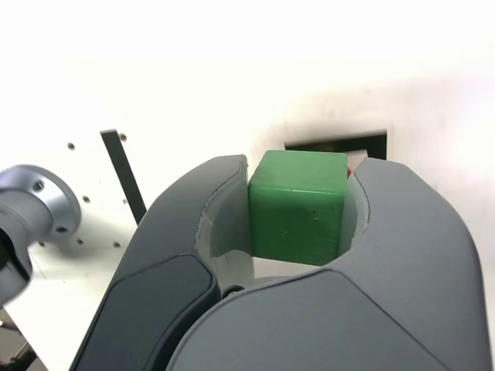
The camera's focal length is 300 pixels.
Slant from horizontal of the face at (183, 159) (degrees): 0
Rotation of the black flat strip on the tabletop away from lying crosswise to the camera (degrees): 79
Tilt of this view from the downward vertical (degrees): 27
